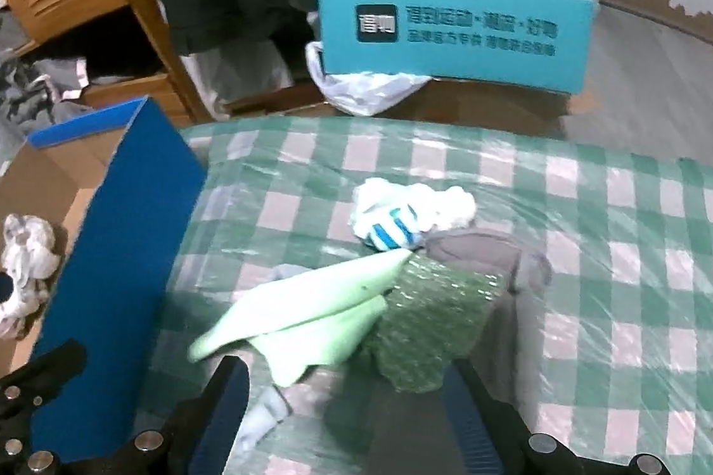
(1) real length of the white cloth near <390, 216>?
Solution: 88 millimeters.
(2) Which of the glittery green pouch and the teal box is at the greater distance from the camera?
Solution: The teal box.
